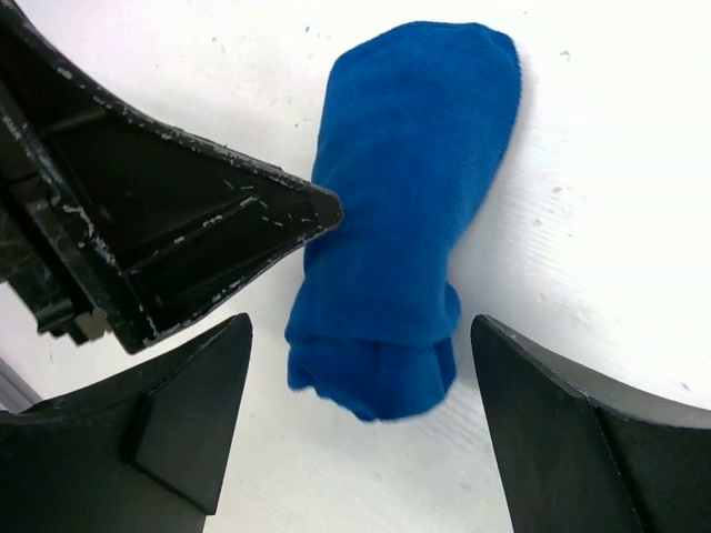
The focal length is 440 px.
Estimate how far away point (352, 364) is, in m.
0.183
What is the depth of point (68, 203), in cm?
10.6
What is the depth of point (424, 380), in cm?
18.6
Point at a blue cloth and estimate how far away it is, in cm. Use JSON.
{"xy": [420, 108], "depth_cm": 19.8}
